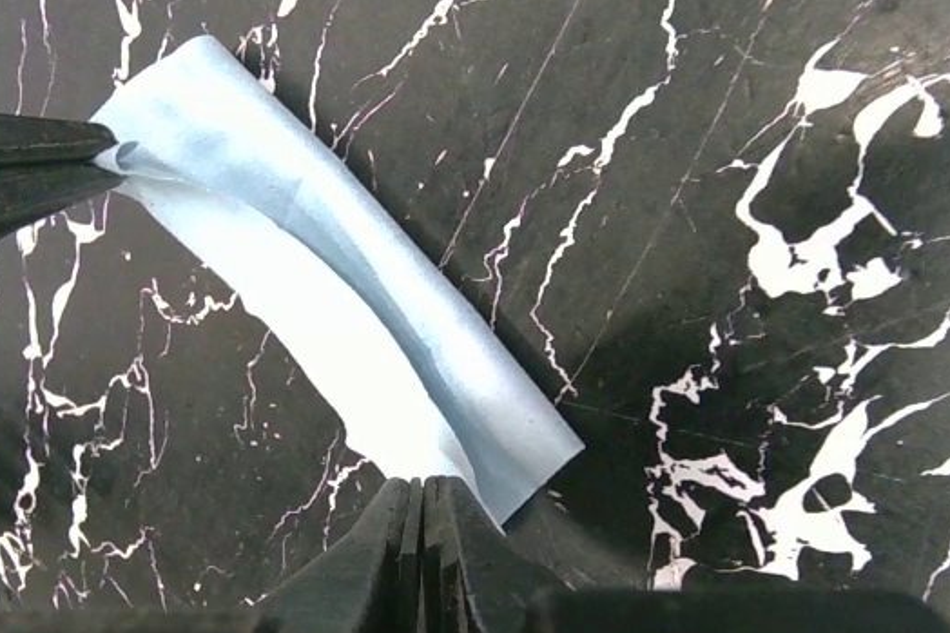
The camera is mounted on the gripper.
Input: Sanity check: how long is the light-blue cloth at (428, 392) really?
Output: Around 5.6 inches.
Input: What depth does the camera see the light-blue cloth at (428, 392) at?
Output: Around 6.7 inches.
